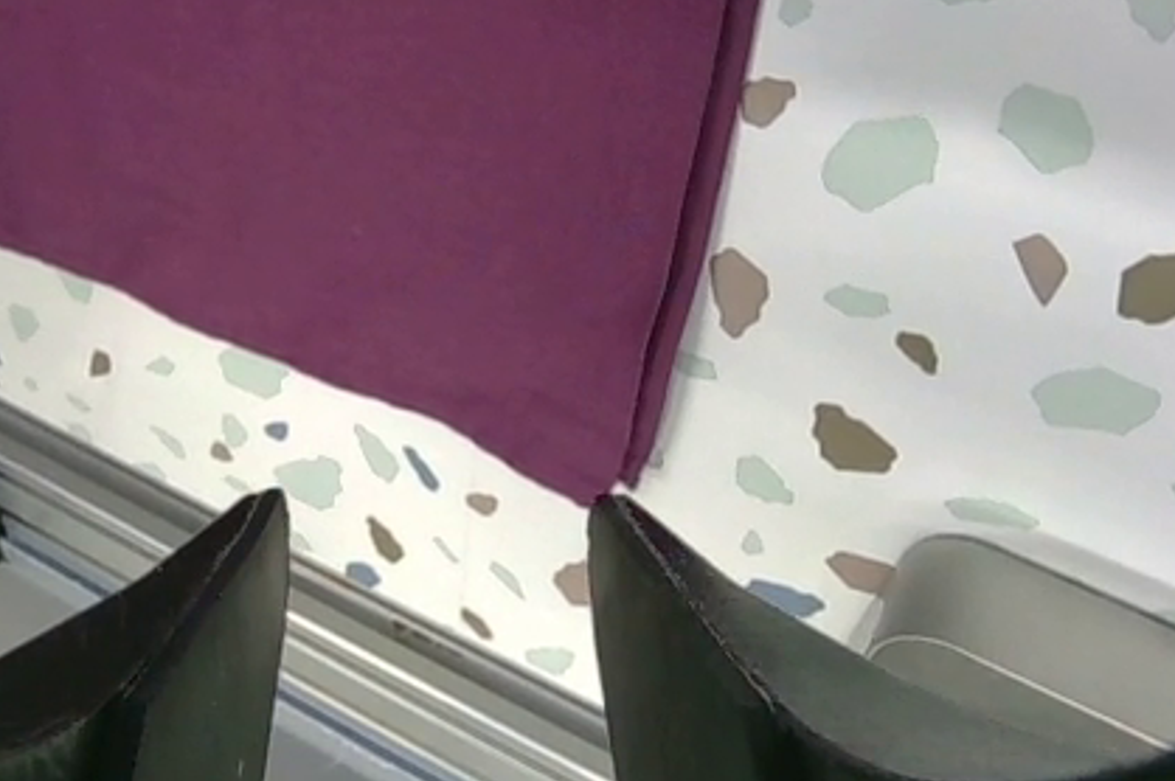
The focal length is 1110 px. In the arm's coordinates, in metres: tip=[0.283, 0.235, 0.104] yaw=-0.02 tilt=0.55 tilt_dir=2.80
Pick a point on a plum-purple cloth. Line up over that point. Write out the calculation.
Plum-purple cloth: at (316, 15)
Going straight down, the gripper lands at: (686, 202)
Error right in the picture ≈ -0.083 m
Error up in the picture ≈ 0.020 m
Picture right, in the arm's axes = (cos(yaw), sin(yaw)) = (cos(-0.02), sin(-0.02)) = (1.000, -0.020)
Picture up, in the arm's axes = (-sin(yaw), cos(yaw)) = (0.020, 1.000)
Move = error right × picture right + error up × picture up = -0.083 × (1.000, -0.020) + 0.020 × (0.020, 1.000) = (-0.083, 0.022) m
Target = tip + move = (0.283, 0.235) + (-0.083, 0.022) = (0.200, 0.257) m
Length of the move = √((-0.083)² + 0.022²) = 0.086 m
Already lined up (within 0.02 m)? 0.086 ≥ 0.02, so no
